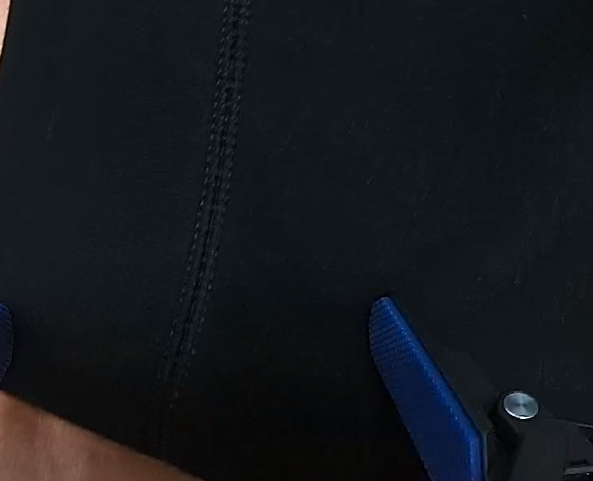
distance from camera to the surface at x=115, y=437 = 12.0 cm.
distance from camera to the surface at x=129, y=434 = 12.0 cm.
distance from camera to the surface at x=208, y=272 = 12.0 cm.
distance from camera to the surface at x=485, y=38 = 12.7 cm.
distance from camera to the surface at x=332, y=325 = 11.8 cm.
